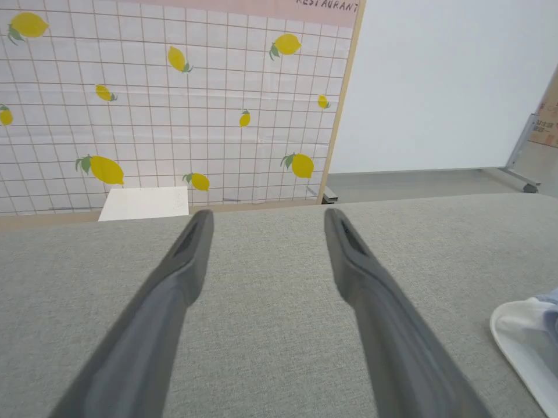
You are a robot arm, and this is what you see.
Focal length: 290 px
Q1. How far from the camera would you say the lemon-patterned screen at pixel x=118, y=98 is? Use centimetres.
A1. 64.4 cm.

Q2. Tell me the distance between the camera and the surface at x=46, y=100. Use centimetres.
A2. 59.8 cm.

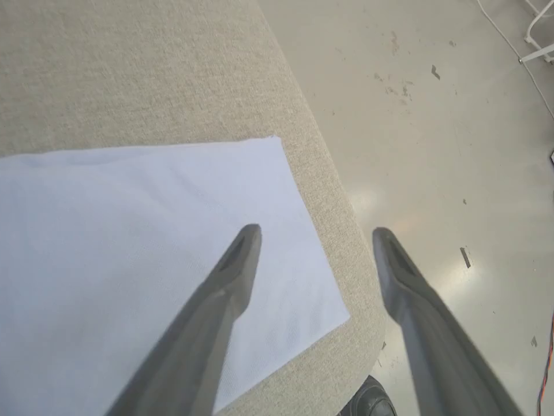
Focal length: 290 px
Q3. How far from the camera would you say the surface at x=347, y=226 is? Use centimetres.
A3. 25.9 cm.

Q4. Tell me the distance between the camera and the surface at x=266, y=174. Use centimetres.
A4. 23.3 cm.

